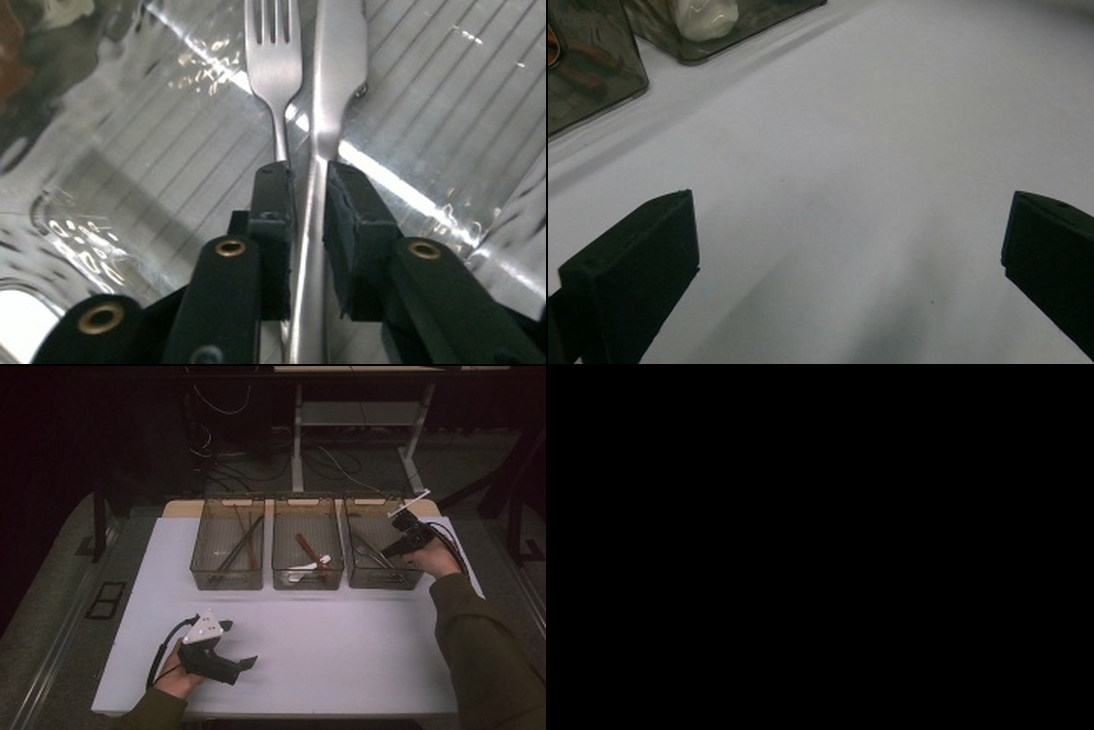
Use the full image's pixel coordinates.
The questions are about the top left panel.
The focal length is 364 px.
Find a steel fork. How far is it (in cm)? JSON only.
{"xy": [276, 56], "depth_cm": 15.5}
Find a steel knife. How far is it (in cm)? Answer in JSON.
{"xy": [338, 49], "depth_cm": 15.1}
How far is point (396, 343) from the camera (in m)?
0.066
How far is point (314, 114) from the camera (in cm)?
14.6
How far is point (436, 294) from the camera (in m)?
0.057
